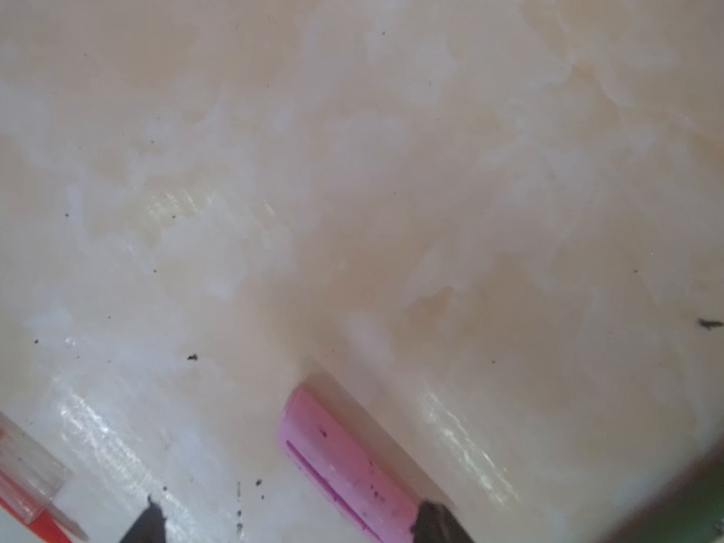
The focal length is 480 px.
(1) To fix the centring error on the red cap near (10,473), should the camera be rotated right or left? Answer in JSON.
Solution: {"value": "left"}
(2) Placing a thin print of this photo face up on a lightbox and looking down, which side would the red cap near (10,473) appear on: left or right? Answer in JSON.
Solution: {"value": "left"}
